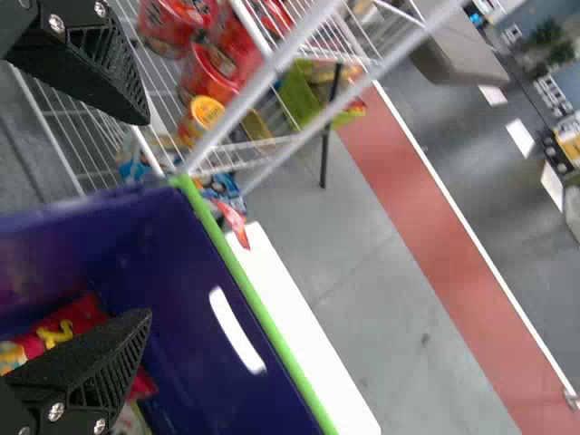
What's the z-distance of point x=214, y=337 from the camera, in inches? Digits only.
17.1
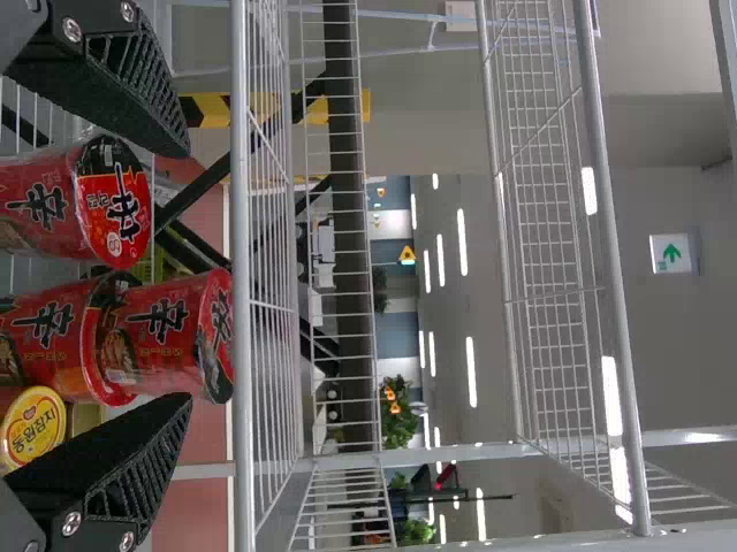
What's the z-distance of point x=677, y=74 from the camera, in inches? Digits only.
66.8
